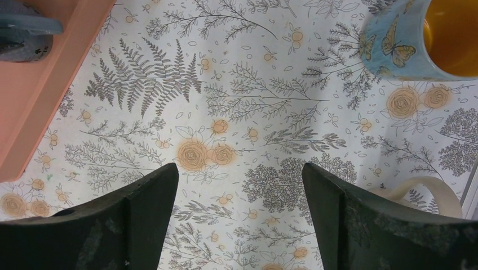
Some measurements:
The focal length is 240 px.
> Moving the cream mug @ x=447, y=197 the greatest distance sideways to touch a side border, which border, right or left, would it touch?
A) right
B) left
B
> To slide the butterfly mug @ x=417, y=39 toward the centre of the photo, which side of it should I push, right or left?
A) right
B) left
A
> Once the photo is flipped left to right, which side of the frame holds the cream mug @ x=447, y=197, left or right?
A) left
B) right
A
